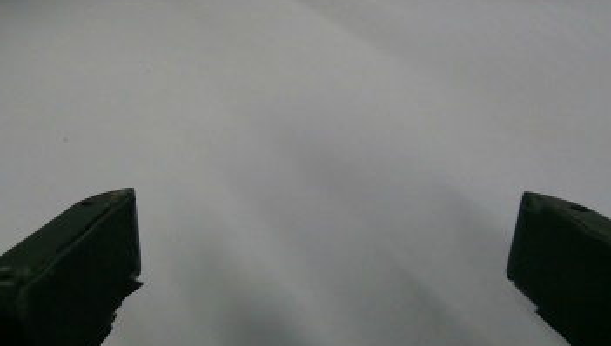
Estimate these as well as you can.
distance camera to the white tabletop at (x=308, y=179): 0.143 meters
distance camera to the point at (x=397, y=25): 0.193 meters
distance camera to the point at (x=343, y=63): 0.178 meters
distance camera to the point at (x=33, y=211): 0.139 meters
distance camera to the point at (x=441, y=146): 0.149 meters
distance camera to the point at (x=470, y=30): 0.188 meters
